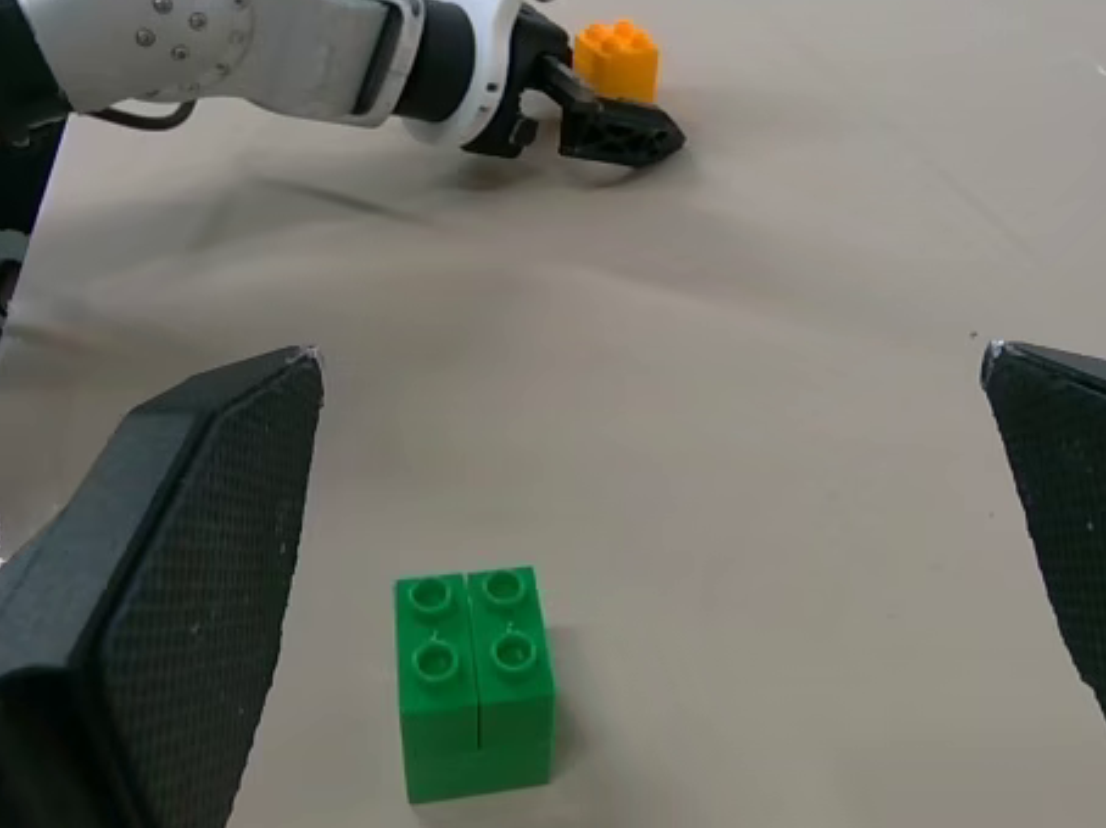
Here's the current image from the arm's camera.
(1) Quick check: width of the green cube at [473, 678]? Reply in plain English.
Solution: Around 30 millimeters across.
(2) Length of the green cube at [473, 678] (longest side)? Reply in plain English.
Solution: close to 47 millimeters
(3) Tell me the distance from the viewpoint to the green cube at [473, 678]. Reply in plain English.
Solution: The camera is 188 millimeters from the green cube at [473, 678].
